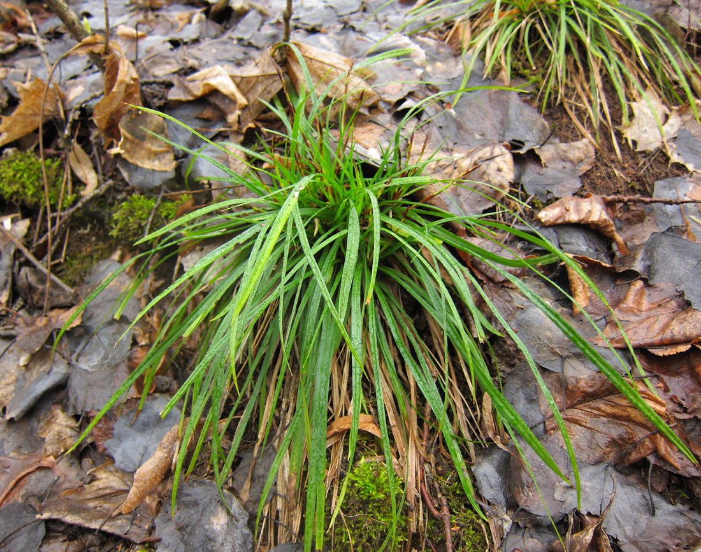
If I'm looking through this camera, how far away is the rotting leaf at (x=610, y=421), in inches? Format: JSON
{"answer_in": 9.7}
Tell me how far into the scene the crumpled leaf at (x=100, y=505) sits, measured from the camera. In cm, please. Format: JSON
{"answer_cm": 28.1}
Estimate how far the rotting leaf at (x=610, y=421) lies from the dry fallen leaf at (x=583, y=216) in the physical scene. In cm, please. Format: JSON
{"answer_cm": 13.7}
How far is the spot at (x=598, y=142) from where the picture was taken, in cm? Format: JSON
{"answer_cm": 35.0}
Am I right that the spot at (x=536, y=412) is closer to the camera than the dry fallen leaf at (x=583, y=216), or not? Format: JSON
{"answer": true}
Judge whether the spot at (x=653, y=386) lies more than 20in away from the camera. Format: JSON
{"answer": false}
